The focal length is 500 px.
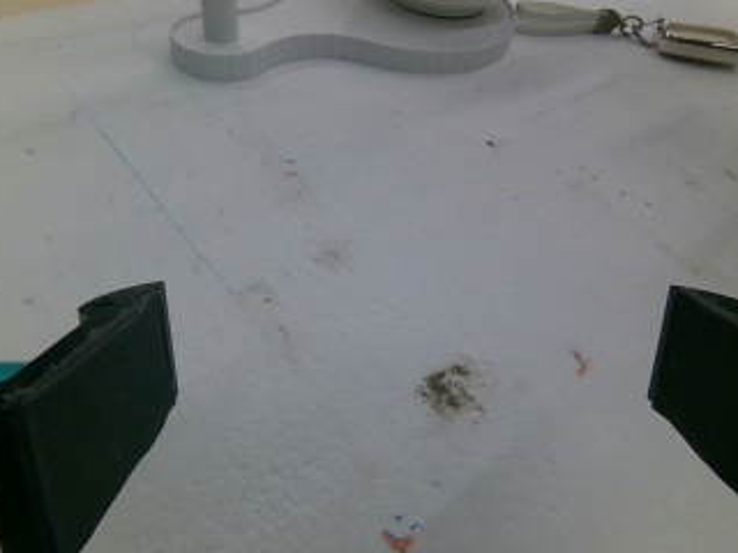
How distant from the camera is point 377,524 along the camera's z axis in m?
0.148

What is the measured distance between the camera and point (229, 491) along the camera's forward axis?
148mm

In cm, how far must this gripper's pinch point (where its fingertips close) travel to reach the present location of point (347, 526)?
7.5

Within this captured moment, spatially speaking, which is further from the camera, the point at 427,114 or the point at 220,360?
the point at 427,114

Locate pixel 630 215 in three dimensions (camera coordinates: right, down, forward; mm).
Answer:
(135, -31, 258)

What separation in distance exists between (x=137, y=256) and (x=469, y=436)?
14.4cm

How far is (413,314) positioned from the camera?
7.85 inches

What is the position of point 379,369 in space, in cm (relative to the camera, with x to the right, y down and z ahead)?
(0.4, 3.4, 18.1)

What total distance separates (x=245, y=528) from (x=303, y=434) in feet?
0.106

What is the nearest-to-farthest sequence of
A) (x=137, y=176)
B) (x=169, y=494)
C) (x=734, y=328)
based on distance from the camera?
(x=734, y=328) < (x=169, y=494) < (x=137, y=176)

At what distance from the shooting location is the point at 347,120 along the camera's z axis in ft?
0.911

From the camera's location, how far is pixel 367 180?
0.248 m

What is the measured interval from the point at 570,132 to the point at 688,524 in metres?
0.219

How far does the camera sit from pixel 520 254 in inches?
9.01

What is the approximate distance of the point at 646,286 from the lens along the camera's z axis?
227 mm

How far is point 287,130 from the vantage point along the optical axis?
0.265 meters

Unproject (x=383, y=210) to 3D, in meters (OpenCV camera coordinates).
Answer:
(0.007, -0.031, 0.235)

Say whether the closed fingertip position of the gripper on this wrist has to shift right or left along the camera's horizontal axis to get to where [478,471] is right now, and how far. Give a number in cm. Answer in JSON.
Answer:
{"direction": "right", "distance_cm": 2.7}

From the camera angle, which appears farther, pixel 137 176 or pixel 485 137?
pixel 485 137

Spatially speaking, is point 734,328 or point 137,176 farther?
point 137,176

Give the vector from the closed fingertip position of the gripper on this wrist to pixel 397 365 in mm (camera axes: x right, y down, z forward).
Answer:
(2, 25, 70)

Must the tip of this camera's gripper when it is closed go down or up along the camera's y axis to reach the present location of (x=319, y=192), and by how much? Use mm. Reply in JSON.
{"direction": "up", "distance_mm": 47}

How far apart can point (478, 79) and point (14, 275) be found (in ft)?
0.920

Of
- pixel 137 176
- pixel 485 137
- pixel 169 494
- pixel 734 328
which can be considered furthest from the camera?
pixel 485 137

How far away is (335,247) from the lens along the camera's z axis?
21.6 cm

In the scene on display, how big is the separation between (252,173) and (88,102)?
102 millimetres

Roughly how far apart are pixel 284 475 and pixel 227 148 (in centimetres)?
16.4
